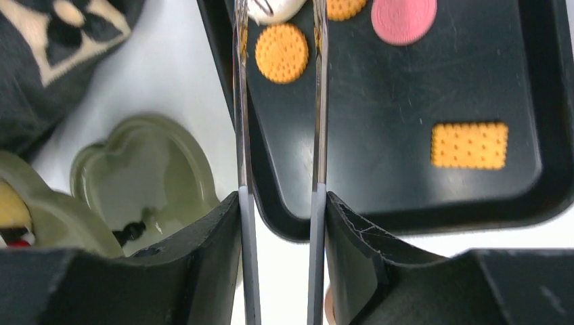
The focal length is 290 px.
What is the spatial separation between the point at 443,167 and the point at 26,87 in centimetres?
37.9

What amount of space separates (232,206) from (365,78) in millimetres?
173

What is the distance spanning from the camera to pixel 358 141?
25.4 centimetres

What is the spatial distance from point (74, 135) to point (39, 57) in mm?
183

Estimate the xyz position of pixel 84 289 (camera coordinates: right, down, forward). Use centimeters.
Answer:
(-2.4, 1.5, 3.4)

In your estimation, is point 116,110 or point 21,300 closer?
point 21,300

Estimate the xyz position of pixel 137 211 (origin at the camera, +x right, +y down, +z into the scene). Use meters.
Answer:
(-0.196, 0.063, 0.385)

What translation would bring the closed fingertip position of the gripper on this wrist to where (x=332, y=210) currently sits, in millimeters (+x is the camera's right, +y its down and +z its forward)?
(20, 2, -35)

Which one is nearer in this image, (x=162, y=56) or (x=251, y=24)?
(x=251, y=24)

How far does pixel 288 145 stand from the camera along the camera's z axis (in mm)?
280

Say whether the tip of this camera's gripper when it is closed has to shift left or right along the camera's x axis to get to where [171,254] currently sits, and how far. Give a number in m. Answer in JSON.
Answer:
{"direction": "left", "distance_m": 0.026}

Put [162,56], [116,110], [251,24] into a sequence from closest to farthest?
[251,24] < [162,56] < [116,110]

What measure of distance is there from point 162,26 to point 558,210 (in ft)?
1.228

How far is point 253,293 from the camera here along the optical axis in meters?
0.114

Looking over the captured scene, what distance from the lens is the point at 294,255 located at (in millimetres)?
308

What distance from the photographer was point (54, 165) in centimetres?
44.3

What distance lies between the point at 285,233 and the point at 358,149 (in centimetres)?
10.5

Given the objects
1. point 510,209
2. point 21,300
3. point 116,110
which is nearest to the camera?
point 21,300

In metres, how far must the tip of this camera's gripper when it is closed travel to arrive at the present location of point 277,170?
0.142

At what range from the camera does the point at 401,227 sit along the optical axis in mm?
239

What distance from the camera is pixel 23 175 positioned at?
0.227 meters

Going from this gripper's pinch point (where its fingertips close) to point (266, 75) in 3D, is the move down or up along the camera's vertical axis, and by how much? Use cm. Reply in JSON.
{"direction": "up", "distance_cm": 9.5}

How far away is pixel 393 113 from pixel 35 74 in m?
0.320

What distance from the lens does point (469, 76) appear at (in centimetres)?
21.1

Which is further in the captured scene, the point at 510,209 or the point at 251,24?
the point at 251,24

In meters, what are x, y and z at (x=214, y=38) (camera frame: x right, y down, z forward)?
(-0.063, -0.112, 0.260)

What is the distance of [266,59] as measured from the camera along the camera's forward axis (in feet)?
0.843
